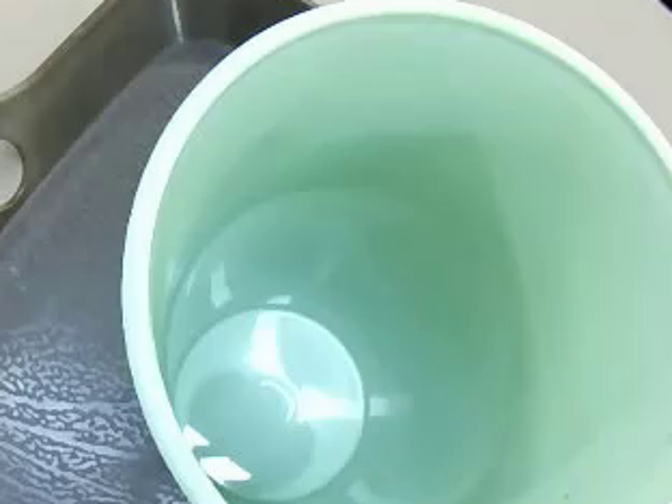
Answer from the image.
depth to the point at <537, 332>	0.152 m
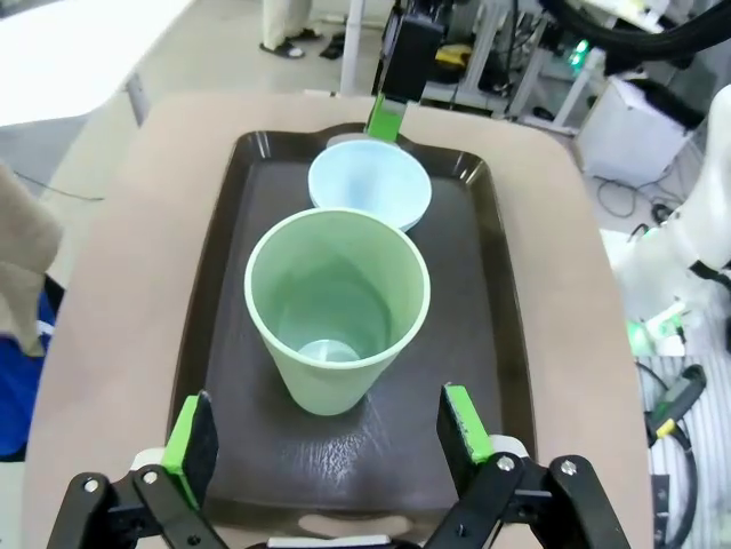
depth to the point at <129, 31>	0.629 m
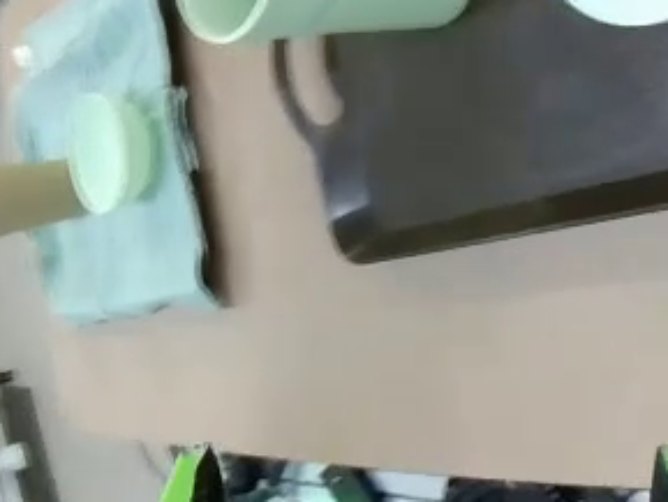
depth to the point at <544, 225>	0.447 m
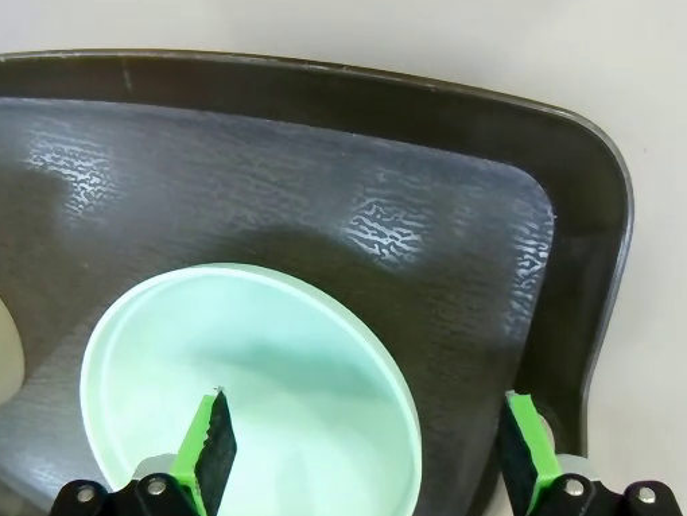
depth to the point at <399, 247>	0.173 m
